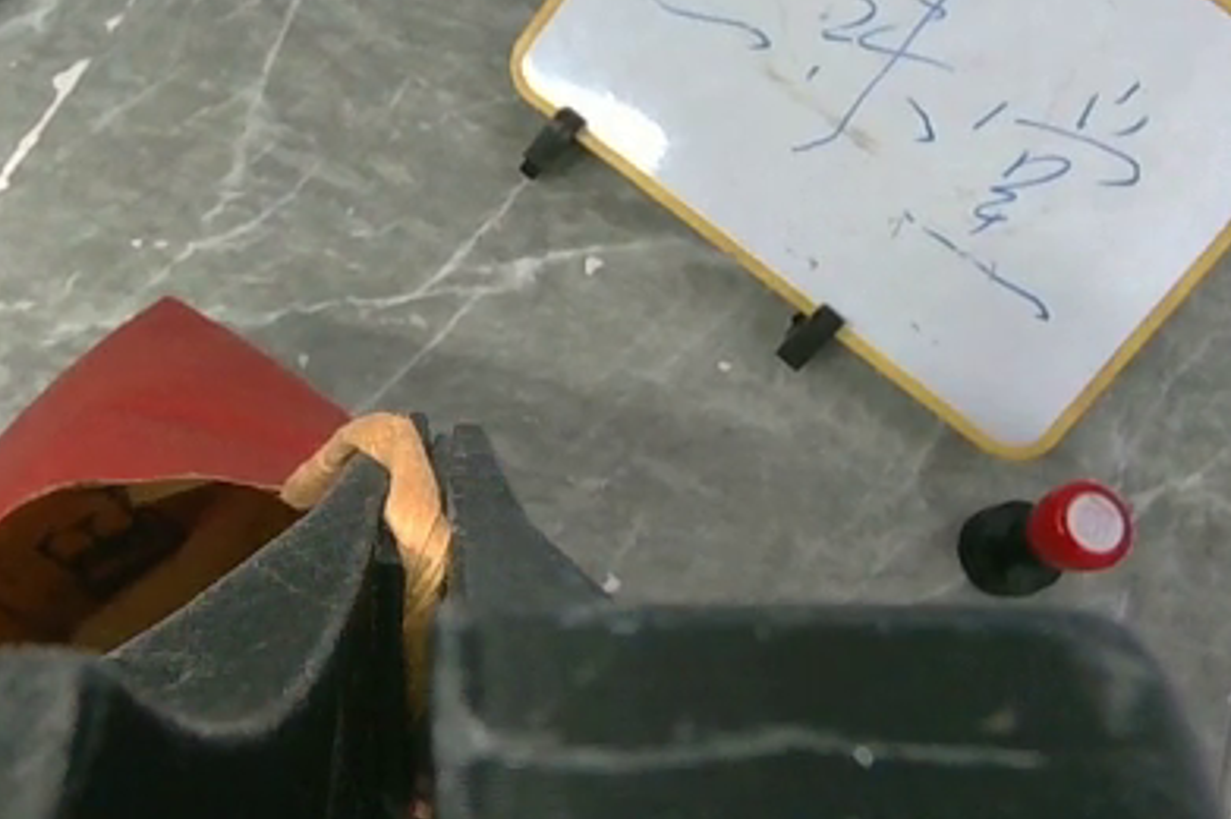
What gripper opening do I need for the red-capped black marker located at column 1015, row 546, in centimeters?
My estimate is 3.3 cm.
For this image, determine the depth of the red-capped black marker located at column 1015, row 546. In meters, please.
The camera is 0.524 m from the red-capped black marker located at column 1015, row 546.
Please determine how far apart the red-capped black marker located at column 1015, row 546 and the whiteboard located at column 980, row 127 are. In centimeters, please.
Close to 18.0 cm.
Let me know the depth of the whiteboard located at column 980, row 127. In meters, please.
Somewhere near 0.537 m.
